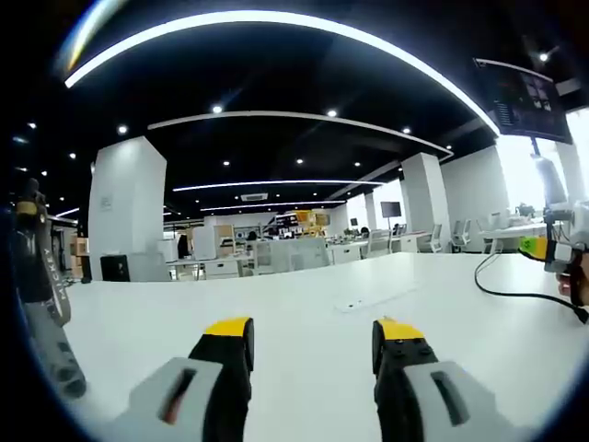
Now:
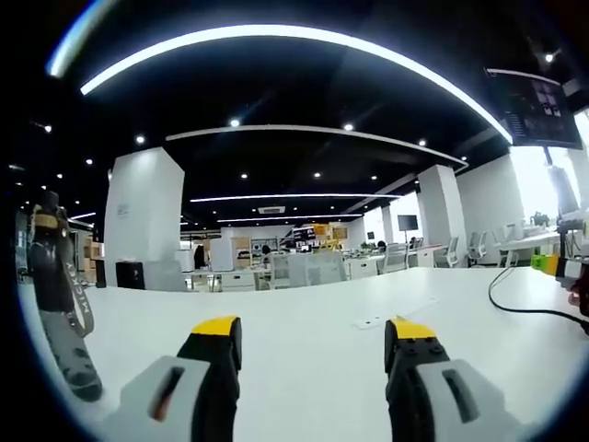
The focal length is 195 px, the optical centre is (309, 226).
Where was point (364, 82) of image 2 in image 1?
[350, 69]
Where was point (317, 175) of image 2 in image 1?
[299, 161]
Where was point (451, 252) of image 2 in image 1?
[435, 239]
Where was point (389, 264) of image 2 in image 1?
[373, 250]
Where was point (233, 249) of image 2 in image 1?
[216, 237]
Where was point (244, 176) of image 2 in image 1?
[226, 163]
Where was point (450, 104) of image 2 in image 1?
[437, 94]
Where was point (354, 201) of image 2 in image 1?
[337, 187]
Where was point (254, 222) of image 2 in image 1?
[237, 210]
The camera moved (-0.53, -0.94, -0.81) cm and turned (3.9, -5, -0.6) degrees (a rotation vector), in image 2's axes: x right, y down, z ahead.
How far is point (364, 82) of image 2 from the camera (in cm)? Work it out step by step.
In image 1: (350, 69)
Lens distortion: too large to triangulate
Depth ~ 192.9 cm
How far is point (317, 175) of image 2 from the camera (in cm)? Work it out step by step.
In image 1: (299, 161)
Lens distortion: small
Corrected for the turn = (299, 161) rotated by (-3.9, 5, 0.6) degrees = (317, 175)
Shift in x = 317 - 317 = 0 px, too small to triangulate
Depth ~ 457.3 cm
